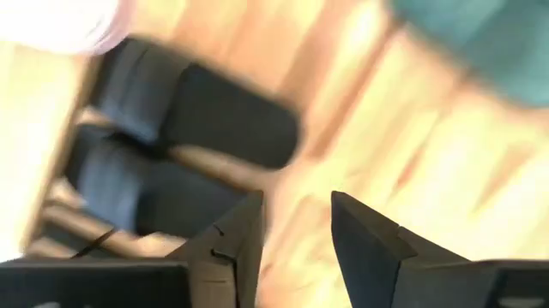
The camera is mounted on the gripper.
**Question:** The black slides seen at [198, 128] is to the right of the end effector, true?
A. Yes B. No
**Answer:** B

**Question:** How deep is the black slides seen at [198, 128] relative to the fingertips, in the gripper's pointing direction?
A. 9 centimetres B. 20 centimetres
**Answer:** B

